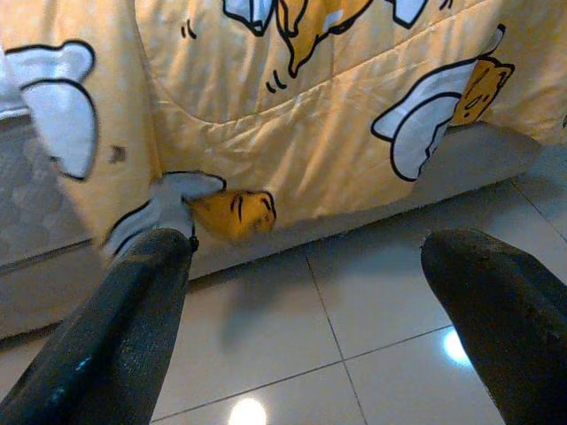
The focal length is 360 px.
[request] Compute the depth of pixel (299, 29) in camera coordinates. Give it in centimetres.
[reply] 42.8 cm
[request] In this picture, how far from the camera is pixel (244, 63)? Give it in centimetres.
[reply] 43.7 cm
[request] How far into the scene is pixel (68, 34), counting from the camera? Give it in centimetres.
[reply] 38.7 cm
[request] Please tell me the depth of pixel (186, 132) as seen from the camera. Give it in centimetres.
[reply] 48.1 cm
